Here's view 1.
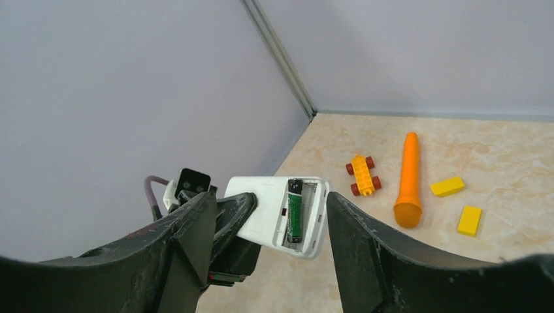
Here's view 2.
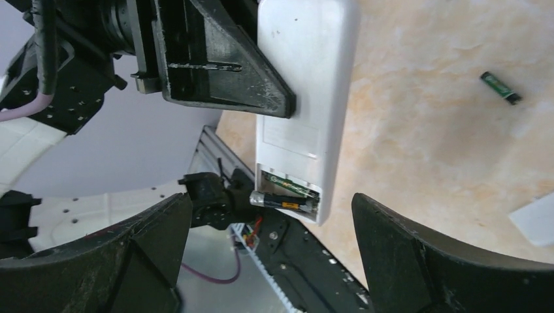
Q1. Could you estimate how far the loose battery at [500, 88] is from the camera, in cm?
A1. Around 27.3 centimetres.

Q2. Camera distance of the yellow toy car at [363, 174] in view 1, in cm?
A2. Around 62.3 centimetres.

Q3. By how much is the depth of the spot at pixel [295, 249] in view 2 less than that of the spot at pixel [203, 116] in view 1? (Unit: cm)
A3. 24.1 centimetres.

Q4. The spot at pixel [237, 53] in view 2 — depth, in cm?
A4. Around 15.2 centimetres.

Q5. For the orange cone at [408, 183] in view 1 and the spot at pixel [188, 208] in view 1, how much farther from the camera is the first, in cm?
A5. Around 43.3 centimetres.

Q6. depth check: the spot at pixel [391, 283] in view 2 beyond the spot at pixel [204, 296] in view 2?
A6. No.

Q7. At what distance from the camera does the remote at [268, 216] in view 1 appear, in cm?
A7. Around 20.9 centimetres.

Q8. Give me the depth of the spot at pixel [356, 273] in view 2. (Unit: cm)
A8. Around 37.9 centimetres.

